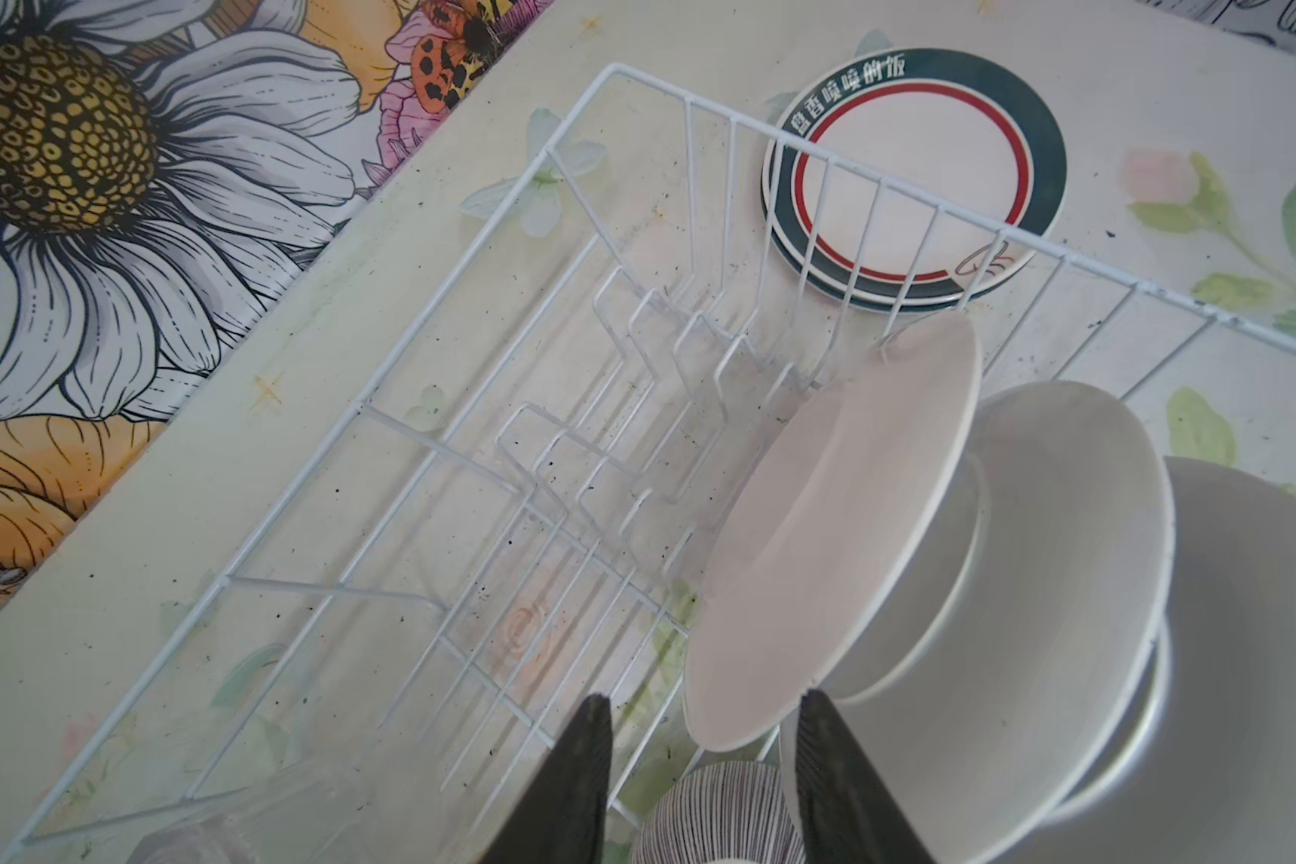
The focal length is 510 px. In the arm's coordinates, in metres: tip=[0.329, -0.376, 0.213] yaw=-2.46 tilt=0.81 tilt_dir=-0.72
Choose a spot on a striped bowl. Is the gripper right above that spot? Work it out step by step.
Striped bowl: pixel (720, 816)
Going straight down, the gripper lands at: (736, 689)
Error right in the image ≈ -0.016 m
Error up in the image ≈ -0.053 m
Image right, in the arm's axes = (cos(yaw), sin(yaw)) = (cos(-2.46), sin(-2.46)) = (-0.777, -0.630)
Image up, in the arm's axes = (-sin(yaw), cos(yaw)) = (0.630, -0.777)
Move = error right · image right + error up · image up = -0.016 · (-0.777, -0.630) + (-0.053) · (0.630, -0.777) = (-0.021, 0.051) m
New position = tip + move = (0.329, -0.376) + (-0.021, 0.051) = (0.308, -0.325) m
Distance to move = √((-0.021)² + 0.051²) = 0.055 m
Lined up (within 0.02 m)? 0.055 ≥ 0.02, so no
